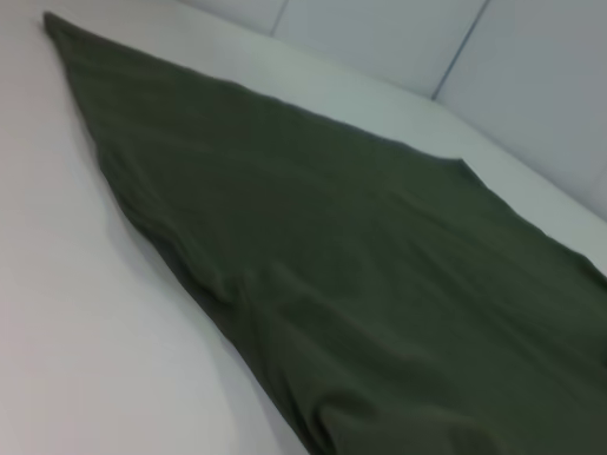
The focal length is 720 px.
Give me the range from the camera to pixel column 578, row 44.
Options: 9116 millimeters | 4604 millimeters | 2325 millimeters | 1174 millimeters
1174 millimeters
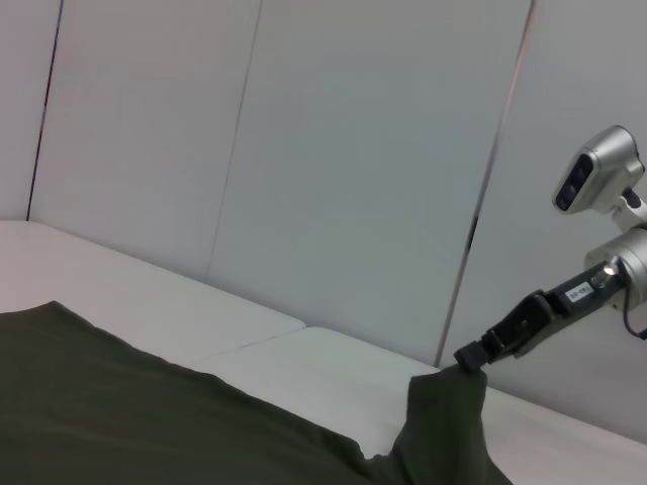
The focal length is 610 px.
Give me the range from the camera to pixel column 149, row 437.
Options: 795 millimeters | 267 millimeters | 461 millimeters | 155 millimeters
461 millimeters
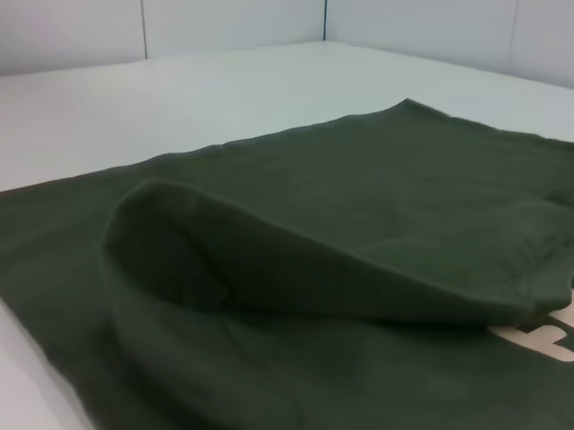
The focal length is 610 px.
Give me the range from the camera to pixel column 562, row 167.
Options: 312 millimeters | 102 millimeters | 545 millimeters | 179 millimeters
545 millimeters
